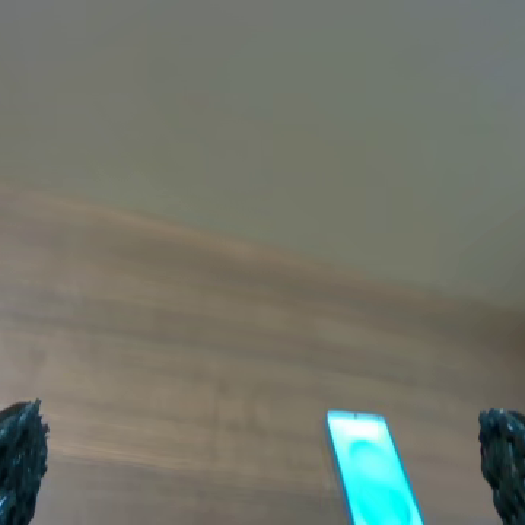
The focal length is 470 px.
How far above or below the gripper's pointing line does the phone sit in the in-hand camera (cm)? down 29.1 centimetres
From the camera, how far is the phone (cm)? 41.5 centimetres
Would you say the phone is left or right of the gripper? right
